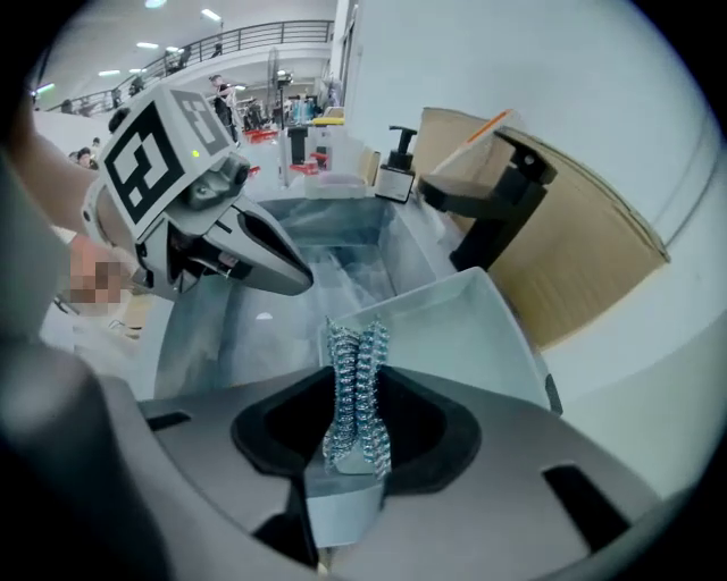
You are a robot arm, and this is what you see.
The depth of point (x=314, y=183) is 28.6 centimeters.
The depth of point (x=286, y=170) is 97.6 centimeters.
The depth of point (x=267, y=253) is 13.0 centimeters.
The depth of point (x=306, y=180) is 28.8 centimeters.
